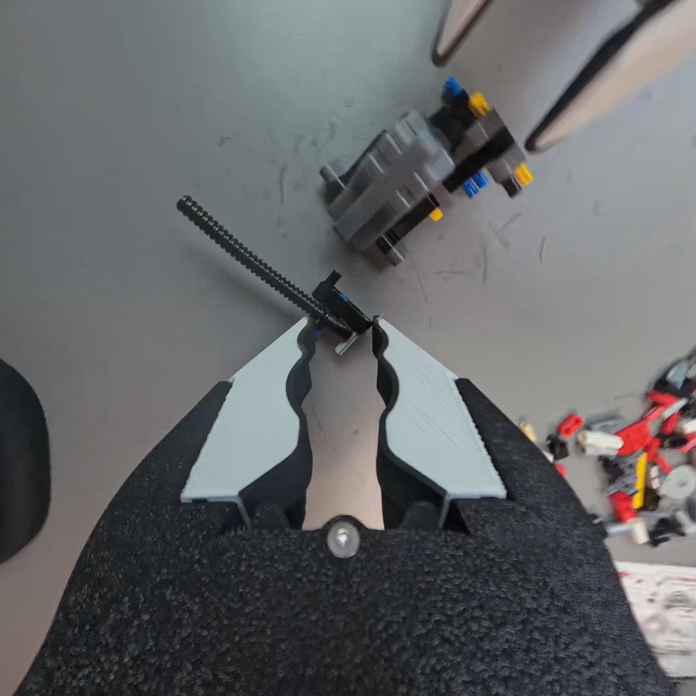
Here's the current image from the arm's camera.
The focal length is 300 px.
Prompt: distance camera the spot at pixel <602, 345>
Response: about 17.7 centimetres

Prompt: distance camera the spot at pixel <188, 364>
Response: about 15.7 centimetres

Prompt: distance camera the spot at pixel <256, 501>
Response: about 6.4 centimetres

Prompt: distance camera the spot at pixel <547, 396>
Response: about 18.0 centimetres

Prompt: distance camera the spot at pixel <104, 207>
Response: about 13.8 centimetres

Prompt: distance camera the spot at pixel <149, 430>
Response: about 16.1 centimetres

